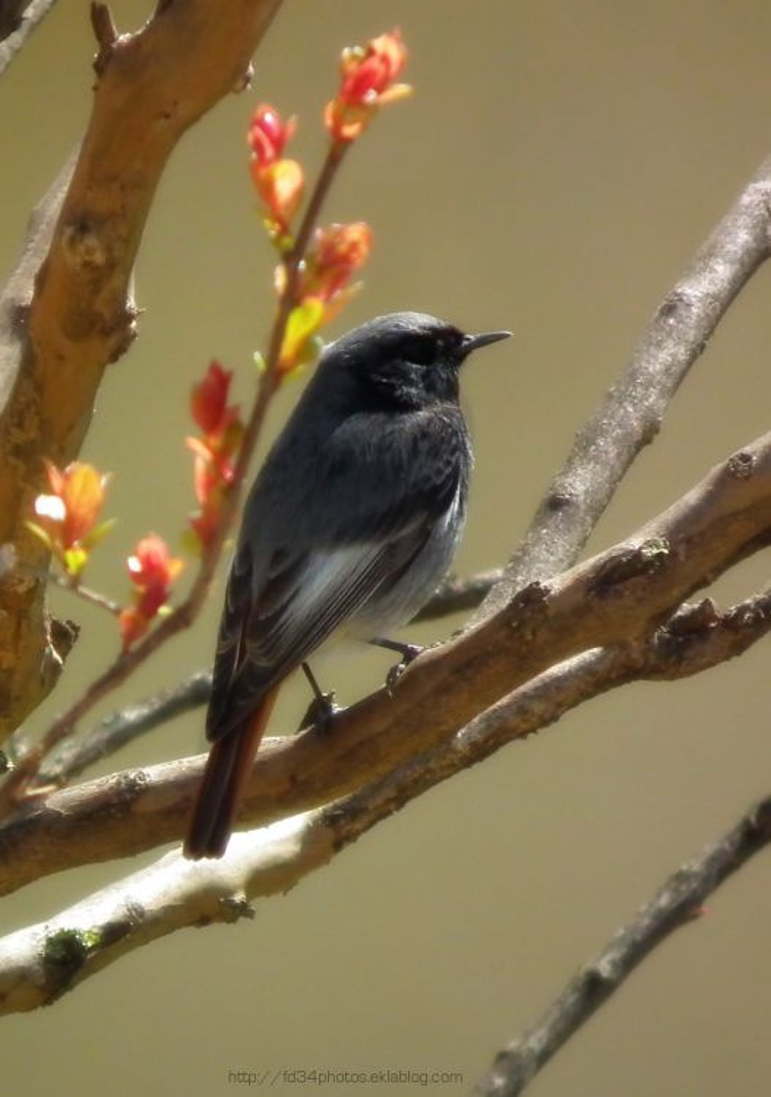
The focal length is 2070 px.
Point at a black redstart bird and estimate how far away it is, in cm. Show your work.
Pixel: (338, 533)
Opposite edges: (185, 853), (439, 322)
Size in the image = √((439 - 185)² + (853 - 322)²) = 589 px
True size ≈ 13.3 cm
Distance = focal length × true size / size in the image = 2070 × 13.3 / 589 = 46.7 cm
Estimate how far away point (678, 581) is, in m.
0.358
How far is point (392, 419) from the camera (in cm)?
48.9
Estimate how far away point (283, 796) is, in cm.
39.7
